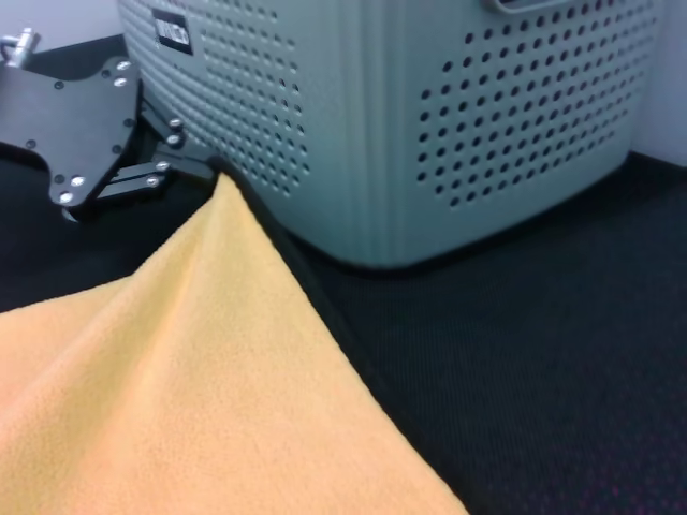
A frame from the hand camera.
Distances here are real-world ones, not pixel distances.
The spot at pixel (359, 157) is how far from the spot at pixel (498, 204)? approximately 9.4 centimeters
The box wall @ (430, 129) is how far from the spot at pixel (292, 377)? approximately 12.3 centimeters
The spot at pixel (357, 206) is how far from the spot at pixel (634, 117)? approximately 19.2 centimeters
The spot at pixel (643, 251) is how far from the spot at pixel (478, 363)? approximately 12.8 centimeters
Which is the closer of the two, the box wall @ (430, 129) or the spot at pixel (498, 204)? the box wall @ (430, 129)
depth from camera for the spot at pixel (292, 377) approximately 26.7 centimeters
